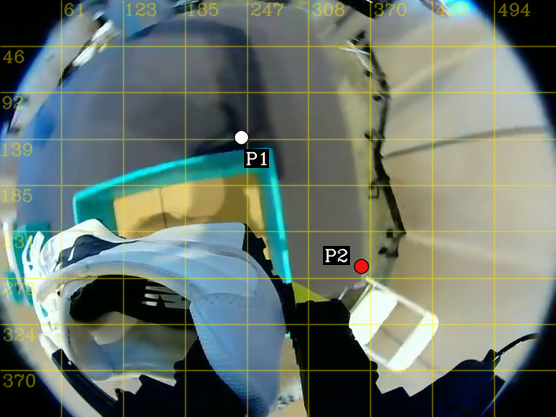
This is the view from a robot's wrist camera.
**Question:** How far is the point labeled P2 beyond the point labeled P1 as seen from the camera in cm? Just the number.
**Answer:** 8.0

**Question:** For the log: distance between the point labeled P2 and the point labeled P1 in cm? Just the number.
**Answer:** 43.7

